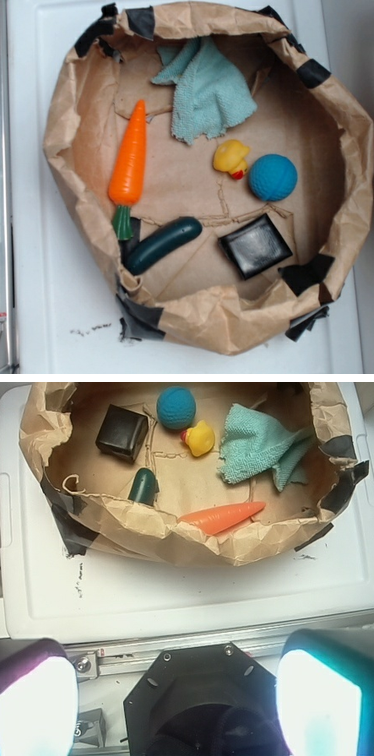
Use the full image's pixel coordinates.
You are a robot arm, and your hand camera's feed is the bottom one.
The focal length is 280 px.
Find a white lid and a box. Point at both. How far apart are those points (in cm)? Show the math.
White lid: at (189, 583), depth ≈ 29.5 cm
Box: at (122, 432), depth ≈ 28.1 cm
Gap across the image ≈ 17.0 cm
Depth gap = 29.5 - 28.1 = 1.4 cm
Distance = √(gap across the image² + depth gap²) = √(17.0² + 1.4²) = 17.1 cm
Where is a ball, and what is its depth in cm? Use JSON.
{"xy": [176, 407], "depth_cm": 27.2}
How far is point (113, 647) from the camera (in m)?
0.291
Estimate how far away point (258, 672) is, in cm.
25.1
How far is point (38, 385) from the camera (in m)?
0.202
